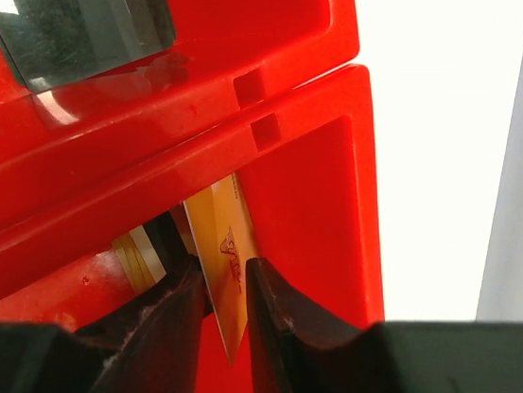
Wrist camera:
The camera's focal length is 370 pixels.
Is the gold credit card at (219, 223) within 4 centimetres of the gripper's line of approach?
=> yes
